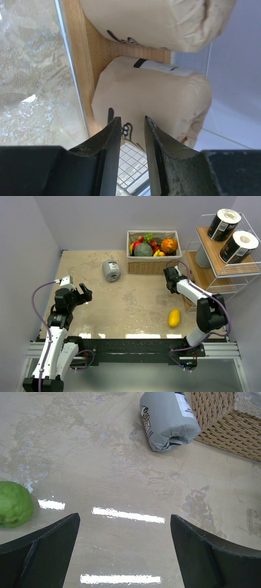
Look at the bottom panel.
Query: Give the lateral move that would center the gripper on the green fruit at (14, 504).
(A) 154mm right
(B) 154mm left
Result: B
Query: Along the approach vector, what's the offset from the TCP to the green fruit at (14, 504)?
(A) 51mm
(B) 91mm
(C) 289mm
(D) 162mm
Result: A
